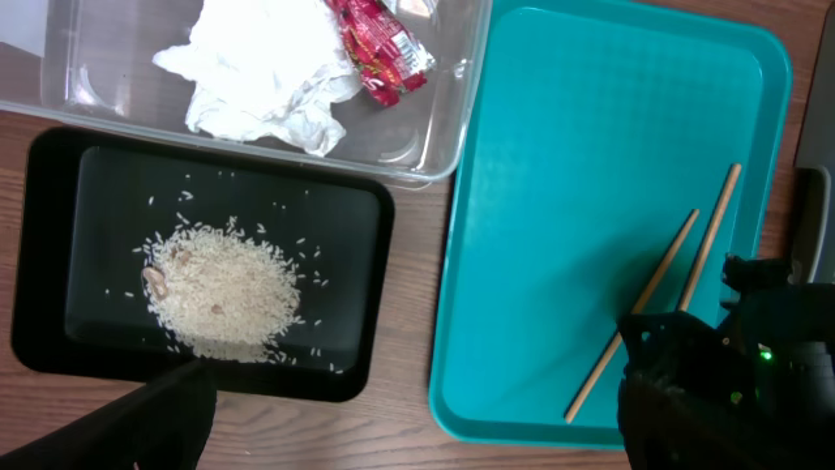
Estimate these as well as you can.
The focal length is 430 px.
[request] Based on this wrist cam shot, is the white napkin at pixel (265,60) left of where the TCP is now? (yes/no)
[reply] yes
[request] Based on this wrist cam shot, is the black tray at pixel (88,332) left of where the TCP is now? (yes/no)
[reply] yes
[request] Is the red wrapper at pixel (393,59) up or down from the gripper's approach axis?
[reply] up
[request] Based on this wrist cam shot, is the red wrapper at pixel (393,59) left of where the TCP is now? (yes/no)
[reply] yes
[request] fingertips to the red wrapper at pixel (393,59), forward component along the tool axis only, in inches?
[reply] 11.7 inches
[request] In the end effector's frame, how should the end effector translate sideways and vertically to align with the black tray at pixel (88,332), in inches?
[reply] 11.2 inches to the left, 6.3 inches down
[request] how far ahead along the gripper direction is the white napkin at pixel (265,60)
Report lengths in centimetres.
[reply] 28.6 centimetres
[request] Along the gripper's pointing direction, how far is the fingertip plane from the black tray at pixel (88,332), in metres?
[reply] 0.215 metres
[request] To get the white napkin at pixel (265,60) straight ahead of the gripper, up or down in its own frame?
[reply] up
